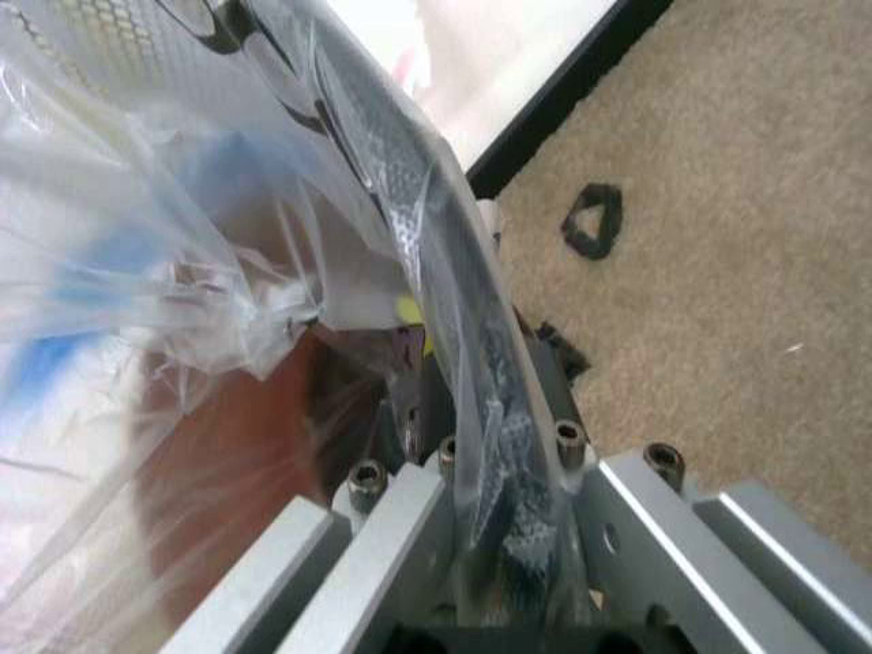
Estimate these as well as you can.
**Work out how far the small black scrap at column 594, row 194 is from the camera's viewpoint. [centimeters] Answer in JSON.**
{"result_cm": 47.1}

**Ignore everything else; how wide is the small black scrap at column 594, row 194, in centimeters? Answer in JSON.**
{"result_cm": 5.3}

